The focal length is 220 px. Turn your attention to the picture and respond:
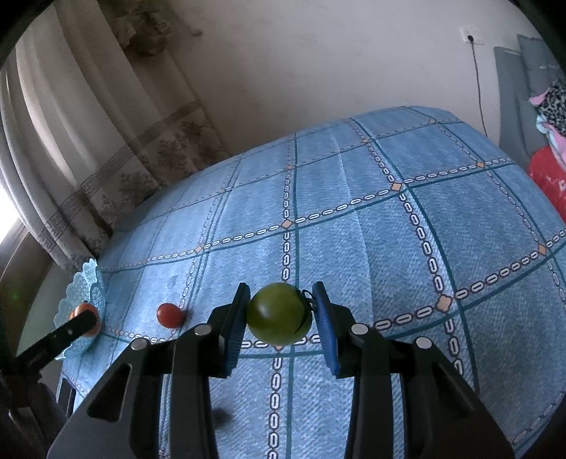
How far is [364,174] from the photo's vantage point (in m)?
0.239

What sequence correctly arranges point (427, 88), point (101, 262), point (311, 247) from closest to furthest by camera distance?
point (311, 247)
point (101, 262)
point (427, 88)

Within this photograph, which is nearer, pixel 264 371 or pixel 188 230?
pixel 264 371

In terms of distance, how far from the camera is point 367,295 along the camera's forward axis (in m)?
0.149

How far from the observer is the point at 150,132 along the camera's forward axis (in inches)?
24.40

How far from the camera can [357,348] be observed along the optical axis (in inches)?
2.71

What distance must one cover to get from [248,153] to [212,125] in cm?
72.9

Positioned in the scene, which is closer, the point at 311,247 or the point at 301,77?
the point at 311,247

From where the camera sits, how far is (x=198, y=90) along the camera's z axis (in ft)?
2.832

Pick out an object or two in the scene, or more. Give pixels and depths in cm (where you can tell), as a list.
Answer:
- green tomato (279,313): 9.8 cm
- red tomato (171,315): 19.3 cm
- cloth (389,212): 18.7 cm
- basket (87,286)

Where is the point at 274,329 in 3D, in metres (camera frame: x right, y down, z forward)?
(-0.003, 0.047, 0.098)

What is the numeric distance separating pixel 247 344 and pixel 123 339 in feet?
0.641

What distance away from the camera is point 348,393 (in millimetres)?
108

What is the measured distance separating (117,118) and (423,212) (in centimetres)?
80.9

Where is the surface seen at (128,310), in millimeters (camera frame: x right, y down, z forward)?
(-221, 113, 246)

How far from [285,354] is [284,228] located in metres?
0.134

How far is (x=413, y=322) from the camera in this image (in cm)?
11.9

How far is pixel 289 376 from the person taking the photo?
0.132 metres
